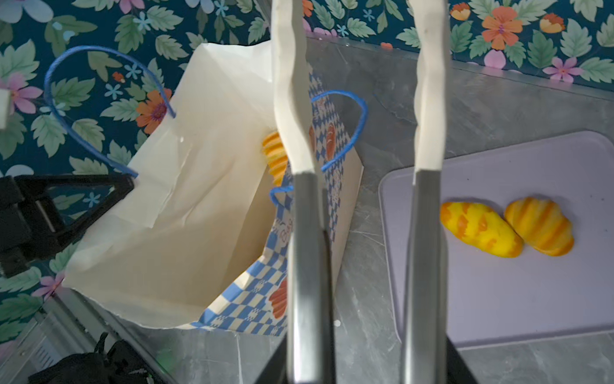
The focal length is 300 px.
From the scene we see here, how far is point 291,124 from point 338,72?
0.65 meters

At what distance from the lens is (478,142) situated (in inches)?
18.85

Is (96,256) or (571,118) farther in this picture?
(571,118)

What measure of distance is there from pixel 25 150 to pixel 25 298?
0.896 feet

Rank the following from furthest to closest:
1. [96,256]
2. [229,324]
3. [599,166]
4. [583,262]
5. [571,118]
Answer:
[571,118] → [599,166] → [583,262] → [96,256] → [229,324]

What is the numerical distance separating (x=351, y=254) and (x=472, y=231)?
0.642 ft

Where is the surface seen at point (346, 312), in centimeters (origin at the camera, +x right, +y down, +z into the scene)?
(6.6, 17.3, 46.6)

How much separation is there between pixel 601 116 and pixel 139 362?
862 millimetres

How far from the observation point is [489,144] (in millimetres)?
470

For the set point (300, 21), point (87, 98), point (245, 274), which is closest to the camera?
point (300, 21)

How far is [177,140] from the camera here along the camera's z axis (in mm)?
381

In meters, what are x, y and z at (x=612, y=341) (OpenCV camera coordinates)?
(0.379, 0.177, 0.315)

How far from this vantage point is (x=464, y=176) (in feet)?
1.53

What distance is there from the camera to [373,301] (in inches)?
17.88

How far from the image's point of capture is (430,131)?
0.07 metres

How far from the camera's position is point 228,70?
39.8cm

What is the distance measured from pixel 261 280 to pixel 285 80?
0.20 m

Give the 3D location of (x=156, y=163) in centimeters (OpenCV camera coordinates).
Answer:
(-16.2, -3.2, 36.8)

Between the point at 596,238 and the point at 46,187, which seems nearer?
the point at 46,187

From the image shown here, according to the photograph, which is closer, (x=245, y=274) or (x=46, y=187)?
(x=245, y=274)

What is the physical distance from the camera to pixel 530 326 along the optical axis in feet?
1.17

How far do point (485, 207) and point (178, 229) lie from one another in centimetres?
42.1

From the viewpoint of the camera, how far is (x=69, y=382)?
44.1 centimetres
